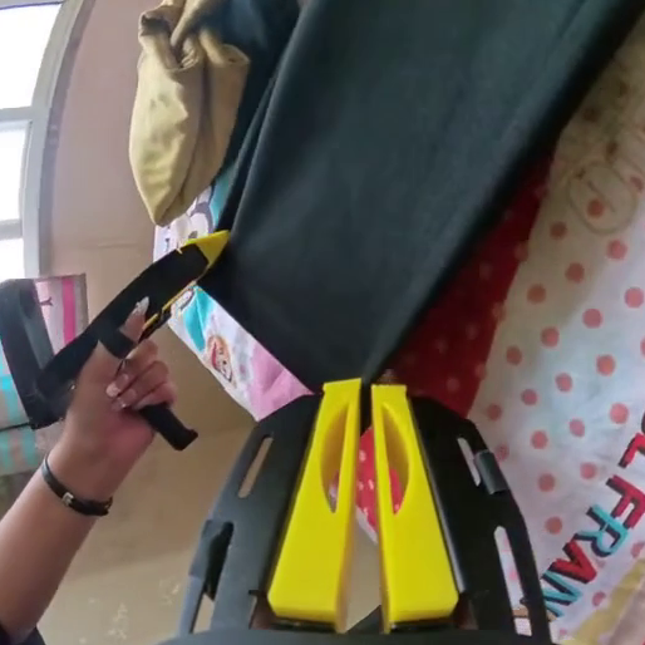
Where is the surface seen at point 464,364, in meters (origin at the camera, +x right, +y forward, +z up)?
(0.072, 0.169, -0.019)

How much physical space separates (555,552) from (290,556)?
14.4 cm

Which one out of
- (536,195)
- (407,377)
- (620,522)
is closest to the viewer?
(620,522)

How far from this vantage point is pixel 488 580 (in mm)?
51

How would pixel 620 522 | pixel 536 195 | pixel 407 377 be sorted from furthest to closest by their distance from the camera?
1. pixel 407 377
2. pixel 536 195
3. pixel 620 522

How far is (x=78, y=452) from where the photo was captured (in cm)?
22.4

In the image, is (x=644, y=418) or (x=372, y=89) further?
(x=372, y=89)

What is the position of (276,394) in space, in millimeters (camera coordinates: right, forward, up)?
(-41, 306, -62)

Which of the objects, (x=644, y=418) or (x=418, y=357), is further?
(x=418, y=357)

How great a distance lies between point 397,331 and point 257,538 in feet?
0.36

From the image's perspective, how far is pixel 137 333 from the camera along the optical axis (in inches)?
9.07

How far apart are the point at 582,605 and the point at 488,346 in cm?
13.8

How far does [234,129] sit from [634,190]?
0.34 metres

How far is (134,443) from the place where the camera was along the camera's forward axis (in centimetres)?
25.2

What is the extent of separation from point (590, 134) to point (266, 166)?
175 mm

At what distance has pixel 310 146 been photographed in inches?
7.77

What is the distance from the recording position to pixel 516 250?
0.490 ft

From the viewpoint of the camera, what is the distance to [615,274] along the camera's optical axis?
0.377 feet

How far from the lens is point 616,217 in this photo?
11.5cm

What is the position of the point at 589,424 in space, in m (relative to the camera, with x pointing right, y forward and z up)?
(0.113, 0.119, -0.038)

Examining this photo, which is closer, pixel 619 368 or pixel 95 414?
pixel 619 368

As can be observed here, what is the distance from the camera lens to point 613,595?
0.300ft

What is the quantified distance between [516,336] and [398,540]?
120 mm
